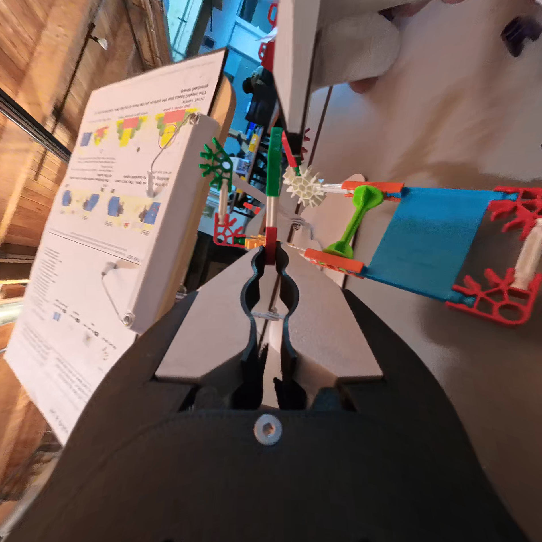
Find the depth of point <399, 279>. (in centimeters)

11.1 cm

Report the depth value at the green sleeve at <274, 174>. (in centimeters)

11.9 cm

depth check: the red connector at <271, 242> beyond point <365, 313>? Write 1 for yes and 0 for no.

1

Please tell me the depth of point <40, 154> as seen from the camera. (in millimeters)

3084 mm

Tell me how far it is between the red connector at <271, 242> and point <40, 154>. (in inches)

179.9 in

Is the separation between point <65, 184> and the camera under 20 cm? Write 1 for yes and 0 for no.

0

